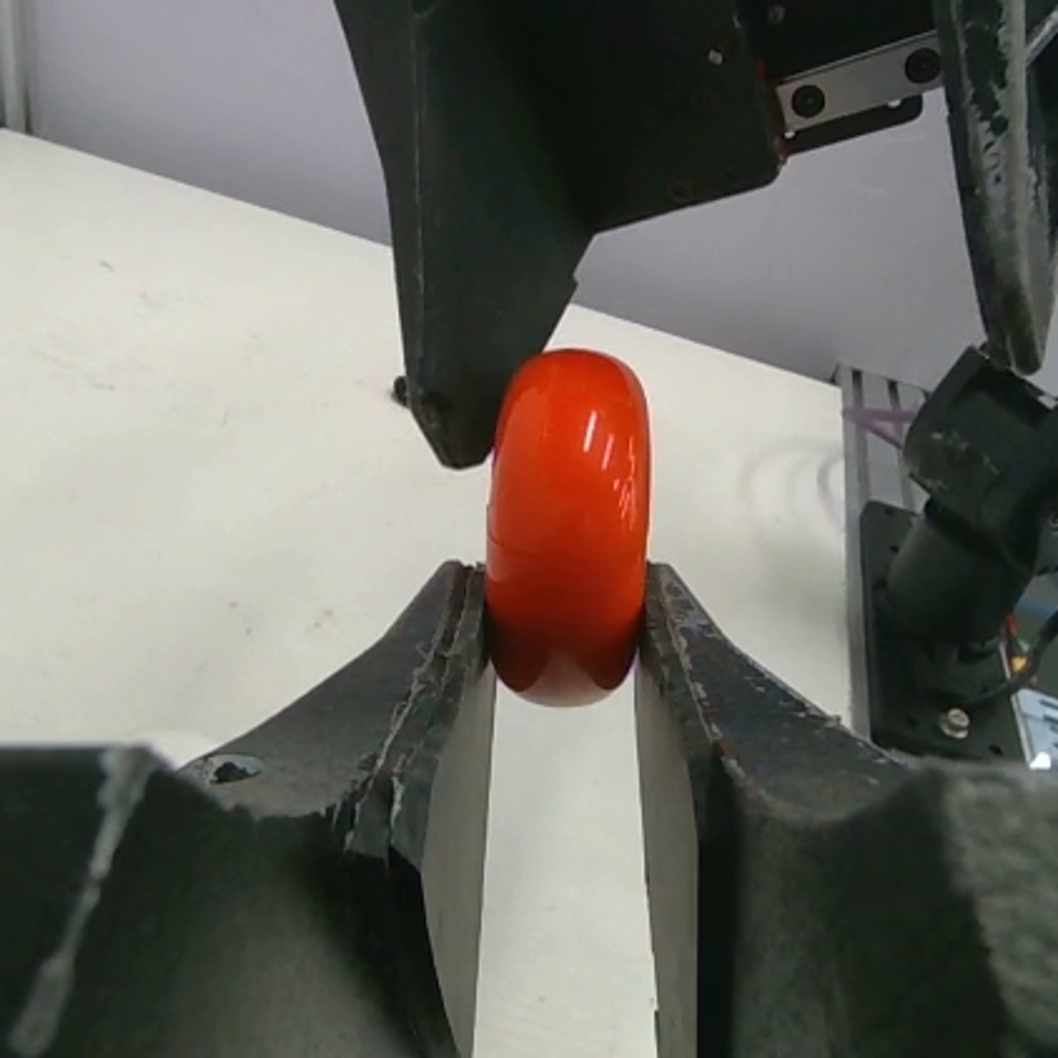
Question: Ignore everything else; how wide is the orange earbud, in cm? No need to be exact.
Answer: 2 centimeters

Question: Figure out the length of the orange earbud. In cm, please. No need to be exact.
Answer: 5 centimeters

